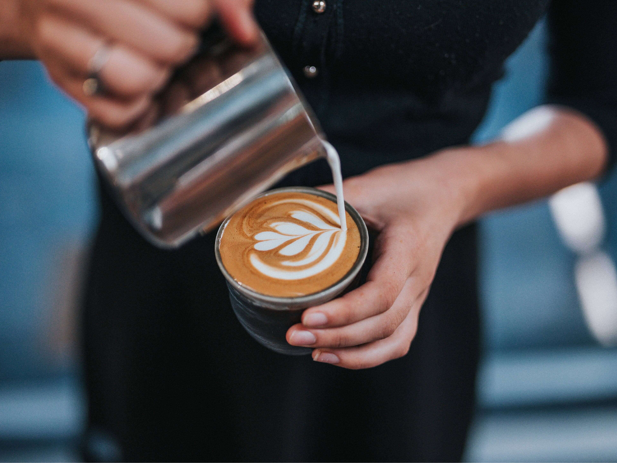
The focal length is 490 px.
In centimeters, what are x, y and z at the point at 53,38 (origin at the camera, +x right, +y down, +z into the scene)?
(-27, -20, 52)

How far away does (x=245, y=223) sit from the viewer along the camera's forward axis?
3.07 ft

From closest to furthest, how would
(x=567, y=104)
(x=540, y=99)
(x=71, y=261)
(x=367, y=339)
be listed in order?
1. (x=367, y=339)
2. (x=567, y=104)
3. (x=540, y=99)
4. (x=71, y=261)

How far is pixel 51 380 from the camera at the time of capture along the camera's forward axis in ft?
7.60

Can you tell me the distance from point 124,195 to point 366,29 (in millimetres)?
506

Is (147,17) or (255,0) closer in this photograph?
(147,17)

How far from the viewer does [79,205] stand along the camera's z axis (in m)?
2.66

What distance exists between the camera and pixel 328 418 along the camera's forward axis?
3.87ft

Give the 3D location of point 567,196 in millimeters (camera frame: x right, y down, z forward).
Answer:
(1440, -197, 2718)

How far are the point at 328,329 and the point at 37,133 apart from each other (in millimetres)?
2512

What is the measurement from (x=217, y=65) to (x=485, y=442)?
2180 mm

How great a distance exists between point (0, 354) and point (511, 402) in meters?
2.44

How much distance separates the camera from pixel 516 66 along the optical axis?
7.35ft

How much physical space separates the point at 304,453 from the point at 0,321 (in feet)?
6.30

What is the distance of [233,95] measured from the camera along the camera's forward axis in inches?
24.1

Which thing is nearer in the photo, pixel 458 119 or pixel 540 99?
pixel 458 119

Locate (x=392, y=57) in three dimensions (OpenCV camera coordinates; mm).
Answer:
(153, -317, 891)

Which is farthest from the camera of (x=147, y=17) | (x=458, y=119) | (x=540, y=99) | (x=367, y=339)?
(x=540, y=99)

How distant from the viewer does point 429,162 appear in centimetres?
104

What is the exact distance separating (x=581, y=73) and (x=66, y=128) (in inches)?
97.5

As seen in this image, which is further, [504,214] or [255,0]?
[504,214]

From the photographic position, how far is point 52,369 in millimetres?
2329

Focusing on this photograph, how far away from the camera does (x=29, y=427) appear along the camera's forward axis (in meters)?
2.13
